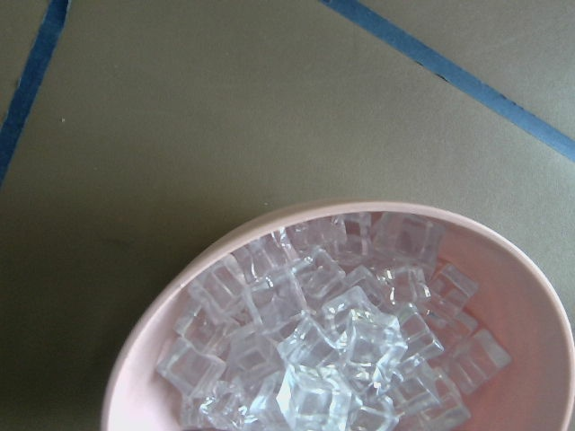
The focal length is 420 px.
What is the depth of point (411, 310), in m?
0.206
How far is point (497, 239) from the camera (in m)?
0.155
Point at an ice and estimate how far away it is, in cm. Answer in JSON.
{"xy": [478, 358], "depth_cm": 21.8}
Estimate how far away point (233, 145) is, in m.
0.231
